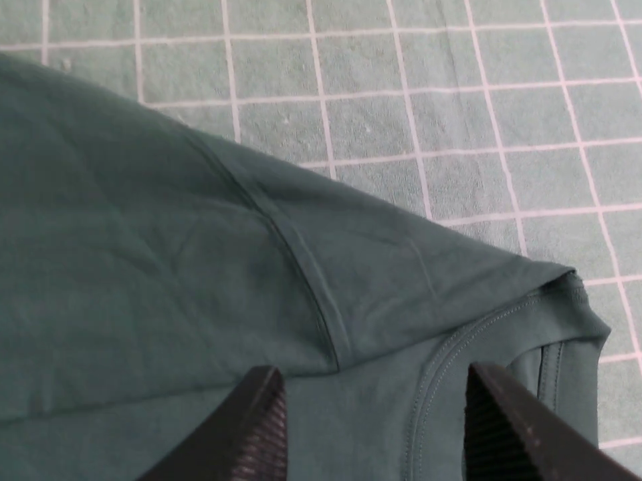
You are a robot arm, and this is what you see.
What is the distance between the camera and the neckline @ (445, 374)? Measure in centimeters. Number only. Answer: 29.3
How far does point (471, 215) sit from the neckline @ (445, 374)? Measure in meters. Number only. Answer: 0.087
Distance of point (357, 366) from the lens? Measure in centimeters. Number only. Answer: 29.2
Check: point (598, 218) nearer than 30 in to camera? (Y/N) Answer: Y
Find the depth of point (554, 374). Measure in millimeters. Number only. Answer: 297
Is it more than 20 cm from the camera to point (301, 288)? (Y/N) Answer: Y
